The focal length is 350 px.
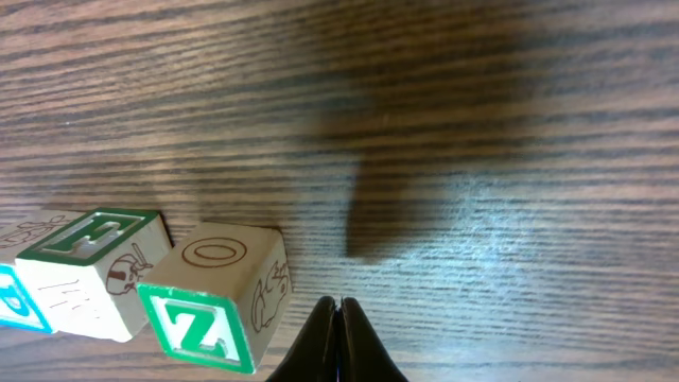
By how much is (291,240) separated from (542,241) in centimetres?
7.1

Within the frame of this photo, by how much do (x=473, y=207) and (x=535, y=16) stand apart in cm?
4.5

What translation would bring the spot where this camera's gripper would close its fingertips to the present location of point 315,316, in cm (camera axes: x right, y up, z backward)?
(-0.5, 0.6, 1.6)

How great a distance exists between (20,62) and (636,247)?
0.18 meters

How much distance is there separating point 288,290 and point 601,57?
10.2 cm

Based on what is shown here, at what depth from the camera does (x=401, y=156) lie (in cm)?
8.8

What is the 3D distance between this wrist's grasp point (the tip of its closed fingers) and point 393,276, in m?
0.02

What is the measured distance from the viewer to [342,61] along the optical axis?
8.1 cm

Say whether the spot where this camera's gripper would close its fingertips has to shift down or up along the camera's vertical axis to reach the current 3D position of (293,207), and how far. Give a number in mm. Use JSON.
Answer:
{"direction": "up", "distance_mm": 30}

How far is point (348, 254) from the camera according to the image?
4.18 inches

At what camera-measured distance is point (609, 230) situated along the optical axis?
83 millimetres

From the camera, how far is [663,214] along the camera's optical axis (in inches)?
3.10

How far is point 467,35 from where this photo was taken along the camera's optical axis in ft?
0.24

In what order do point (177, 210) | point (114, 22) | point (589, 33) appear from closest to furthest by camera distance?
point (589, 33) → point (114, 22) → point (177, 210)

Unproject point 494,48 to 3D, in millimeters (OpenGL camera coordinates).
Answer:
(33, 30, -72)

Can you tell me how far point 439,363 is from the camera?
118 mm

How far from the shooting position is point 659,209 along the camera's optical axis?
7.9 centimetres

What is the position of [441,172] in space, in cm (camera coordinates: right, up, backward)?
(2.7, 0.4, -8.7)

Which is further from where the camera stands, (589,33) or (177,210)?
(177,210)

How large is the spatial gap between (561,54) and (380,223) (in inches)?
2.27

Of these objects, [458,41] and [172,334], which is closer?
[458,41]

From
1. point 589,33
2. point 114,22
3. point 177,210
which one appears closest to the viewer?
point 589,33

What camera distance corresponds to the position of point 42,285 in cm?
10.1

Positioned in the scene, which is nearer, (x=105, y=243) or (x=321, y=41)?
(x=321, y=41)

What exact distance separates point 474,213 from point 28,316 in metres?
0.14

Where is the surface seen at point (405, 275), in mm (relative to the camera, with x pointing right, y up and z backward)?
(21, -26, -105)

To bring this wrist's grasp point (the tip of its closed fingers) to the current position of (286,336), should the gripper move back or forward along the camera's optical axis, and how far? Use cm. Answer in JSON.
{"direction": "forward", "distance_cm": 3.7}
